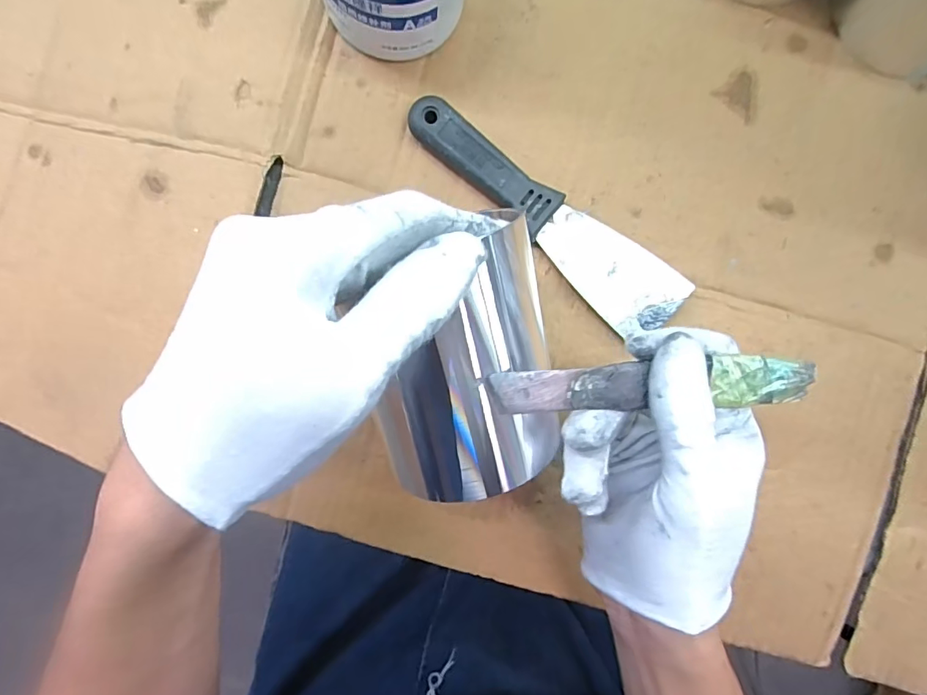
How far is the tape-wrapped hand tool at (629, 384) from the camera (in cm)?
20.0
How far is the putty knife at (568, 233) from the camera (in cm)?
28.2
